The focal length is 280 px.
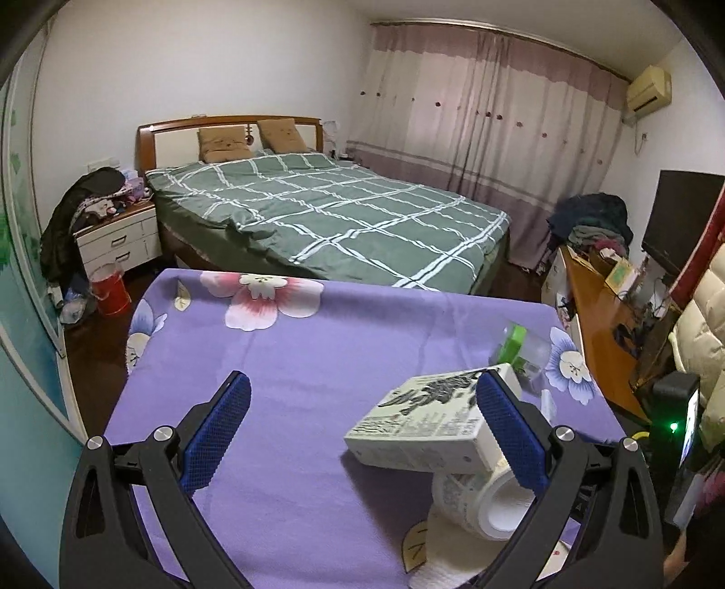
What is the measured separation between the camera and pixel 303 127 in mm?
2424

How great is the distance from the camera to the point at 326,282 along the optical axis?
0.36m

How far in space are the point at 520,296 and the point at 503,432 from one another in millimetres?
2479

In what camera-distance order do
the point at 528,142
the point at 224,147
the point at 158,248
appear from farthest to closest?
1. the point at 528,142
2. the point at 224,147
3. the point at 158,248

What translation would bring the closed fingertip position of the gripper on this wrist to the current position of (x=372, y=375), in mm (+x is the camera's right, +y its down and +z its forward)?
(14, 46, 152)

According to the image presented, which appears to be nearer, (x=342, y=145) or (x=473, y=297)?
(x=473, y=297)

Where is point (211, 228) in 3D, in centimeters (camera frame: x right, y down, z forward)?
(-64.2, -30.5, 106.1)

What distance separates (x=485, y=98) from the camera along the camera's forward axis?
211.1cm

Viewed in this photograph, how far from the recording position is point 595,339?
716 millimetres

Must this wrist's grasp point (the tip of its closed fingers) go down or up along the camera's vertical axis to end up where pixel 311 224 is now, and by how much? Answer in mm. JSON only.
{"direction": "up", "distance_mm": 328}

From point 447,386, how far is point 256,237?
3.021 ft

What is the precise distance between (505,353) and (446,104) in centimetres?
309.5

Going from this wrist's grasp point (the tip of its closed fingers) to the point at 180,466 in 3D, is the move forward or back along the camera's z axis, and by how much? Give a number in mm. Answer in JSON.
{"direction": "back", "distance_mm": 76}

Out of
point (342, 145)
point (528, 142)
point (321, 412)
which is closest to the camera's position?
point (321, 412)

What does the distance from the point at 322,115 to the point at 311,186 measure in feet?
5.25

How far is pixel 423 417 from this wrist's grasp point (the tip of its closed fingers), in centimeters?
6.9

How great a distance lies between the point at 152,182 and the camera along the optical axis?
136.6 centimetres

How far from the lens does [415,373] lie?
0.957ft

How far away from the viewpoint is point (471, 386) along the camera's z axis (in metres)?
0.17

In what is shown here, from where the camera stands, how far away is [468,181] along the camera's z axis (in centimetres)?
260.0

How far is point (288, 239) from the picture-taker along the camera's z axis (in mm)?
920

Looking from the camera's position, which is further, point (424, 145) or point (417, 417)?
point (424, 145)

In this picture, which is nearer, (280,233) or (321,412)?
(321,412)

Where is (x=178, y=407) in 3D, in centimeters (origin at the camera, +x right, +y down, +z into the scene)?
(-16.8, 10.2, 20.4)

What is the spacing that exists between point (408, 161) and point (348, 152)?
831 mm

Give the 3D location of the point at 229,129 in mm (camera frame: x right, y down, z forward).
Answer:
(-1045, -1352, 1756)

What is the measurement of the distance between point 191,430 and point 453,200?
2095 millimetres
